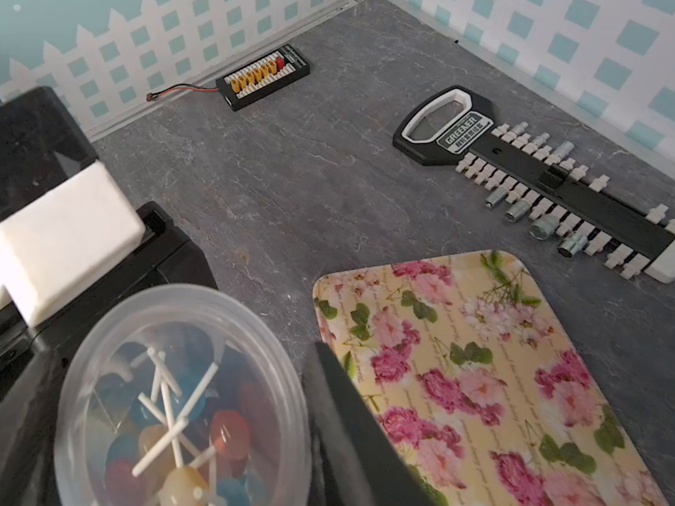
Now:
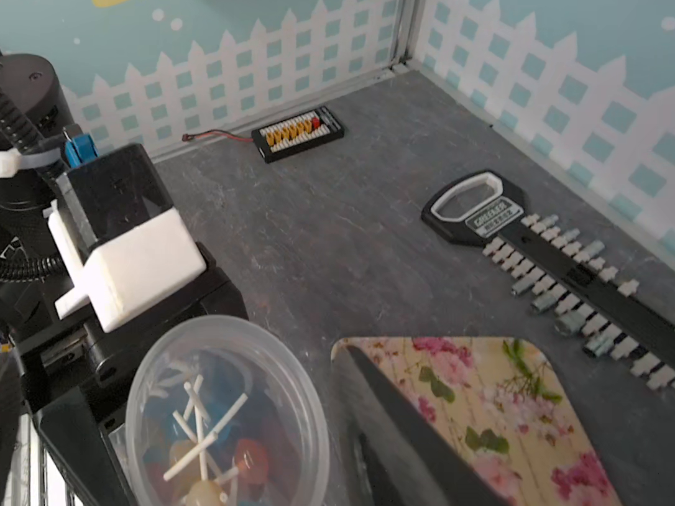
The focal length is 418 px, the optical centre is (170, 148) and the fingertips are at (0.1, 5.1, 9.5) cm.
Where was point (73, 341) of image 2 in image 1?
[13, 336]
